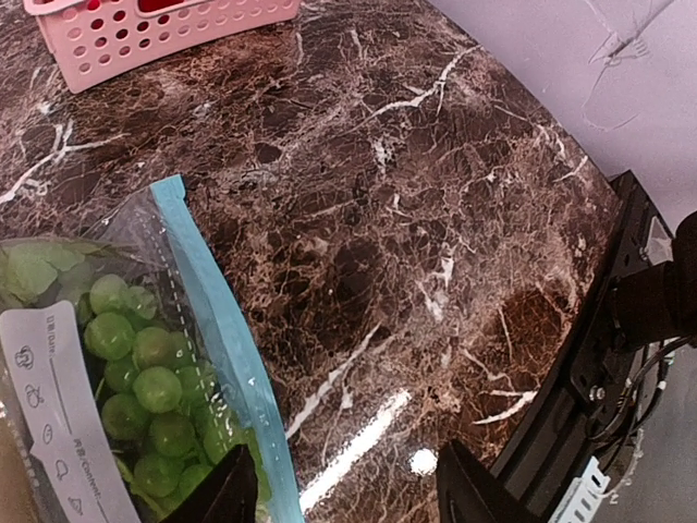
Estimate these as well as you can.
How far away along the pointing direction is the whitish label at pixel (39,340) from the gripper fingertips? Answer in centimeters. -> 2.0
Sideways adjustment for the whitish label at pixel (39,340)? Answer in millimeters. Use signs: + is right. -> -111
